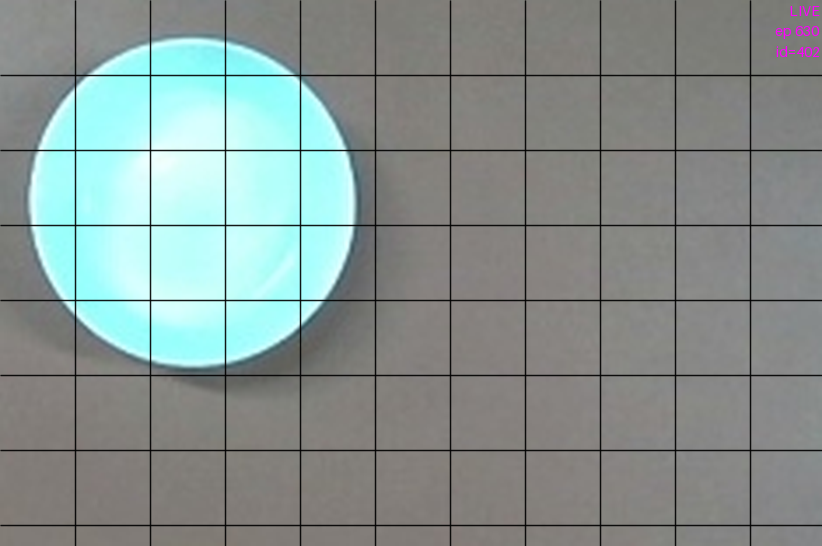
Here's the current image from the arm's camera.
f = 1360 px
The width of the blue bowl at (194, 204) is 4.9 inches.
